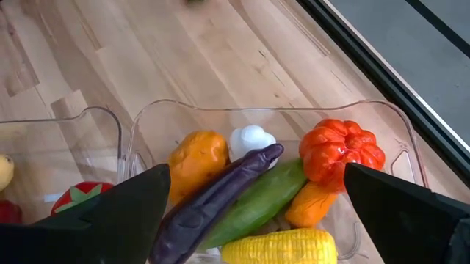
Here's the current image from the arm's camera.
### To guide a person at the camera from the orange pumpkin @ (x=341, y=155) to the purple eggplant @ (x=219, y=194), do I say go left or right?
left

### To move the view from the orange pumpkin @ (x=341, y=155) over to the purple eggplant @ (x=219, y=194), should the frame pan left or right?
left

